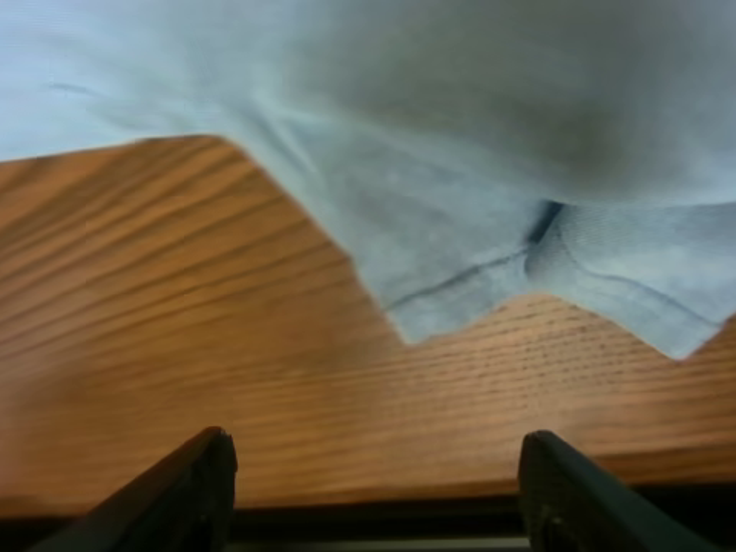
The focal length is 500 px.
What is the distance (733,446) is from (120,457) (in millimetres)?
271

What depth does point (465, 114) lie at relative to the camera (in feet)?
0.424

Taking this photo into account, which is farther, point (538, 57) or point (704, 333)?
point (704, 333)

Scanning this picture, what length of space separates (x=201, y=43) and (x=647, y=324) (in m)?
0.151

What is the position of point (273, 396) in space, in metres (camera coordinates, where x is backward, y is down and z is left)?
(-0.207, 0.050, 0.039)

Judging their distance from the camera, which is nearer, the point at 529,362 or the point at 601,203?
the point at 601,203

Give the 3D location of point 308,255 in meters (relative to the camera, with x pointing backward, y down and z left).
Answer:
(-0.166, -0.007, 0.019)

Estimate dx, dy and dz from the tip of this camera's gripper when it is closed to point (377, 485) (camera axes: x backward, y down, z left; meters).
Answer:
(-0.131, 0.061, -0.003)

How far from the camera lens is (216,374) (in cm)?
20.7

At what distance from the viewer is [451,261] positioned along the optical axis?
0.154m

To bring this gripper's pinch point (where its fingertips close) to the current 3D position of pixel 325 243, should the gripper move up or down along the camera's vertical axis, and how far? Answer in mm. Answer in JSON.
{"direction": "up", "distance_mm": 45}

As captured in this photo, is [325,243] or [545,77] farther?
[325,243]

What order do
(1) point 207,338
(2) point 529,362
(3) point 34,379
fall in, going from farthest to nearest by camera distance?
(3) point 34,379 > (1) point 207,338 > (2) point 529,362

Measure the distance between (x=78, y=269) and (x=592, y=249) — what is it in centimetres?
17.9

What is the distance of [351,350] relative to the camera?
0.185 m

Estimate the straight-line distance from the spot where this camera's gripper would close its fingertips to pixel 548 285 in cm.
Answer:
8.4

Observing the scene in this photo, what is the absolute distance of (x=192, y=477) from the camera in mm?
76

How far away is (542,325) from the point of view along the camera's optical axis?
0.163 metres

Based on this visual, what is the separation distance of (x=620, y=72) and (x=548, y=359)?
0.094 meters

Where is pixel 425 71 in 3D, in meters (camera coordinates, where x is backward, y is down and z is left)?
(-0.125, -0.052, -0.015)

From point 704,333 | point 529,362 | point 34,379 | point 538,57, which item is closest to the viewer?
point 538,57

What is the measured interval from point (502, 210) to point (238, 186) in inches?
3.18

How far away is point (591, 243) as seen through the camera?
0.136 metres

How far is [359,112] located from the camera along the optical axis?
0.134 meters

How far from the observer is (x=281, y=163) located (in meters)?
0.147

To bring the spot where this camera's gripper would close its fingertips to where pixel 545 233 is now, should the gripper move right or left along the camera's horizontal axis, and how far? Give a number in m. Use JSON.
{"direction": "right", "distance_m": 0.050}

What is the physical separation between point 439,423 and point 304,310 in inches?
2.83
